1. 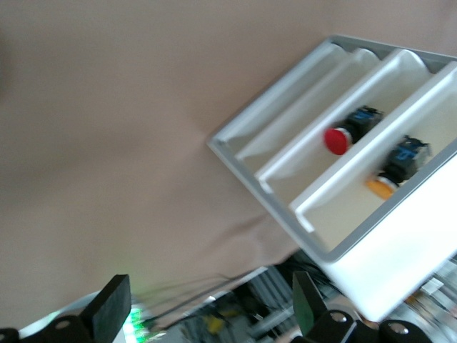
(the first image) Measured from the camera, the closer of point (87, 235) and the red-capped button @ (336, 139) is the red-capped button @ (336, 139).
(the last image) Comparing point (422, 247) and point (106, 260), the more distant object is point (106, 260).
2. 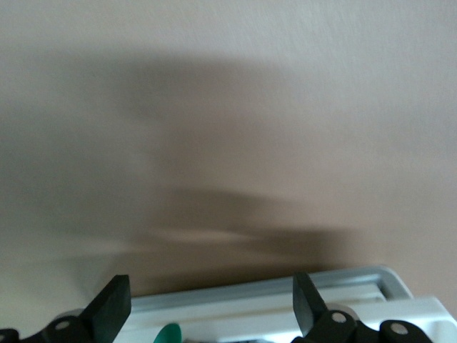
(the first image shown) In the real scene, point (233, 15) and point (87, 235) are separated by 16.4 inches, point to point.
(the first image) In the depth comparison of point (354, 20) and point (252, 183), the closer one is point (252, 183).
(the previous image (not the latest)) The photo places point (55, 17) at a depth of 11.6 inches.
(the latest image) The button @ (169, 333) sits 7.5 inches from the camera.
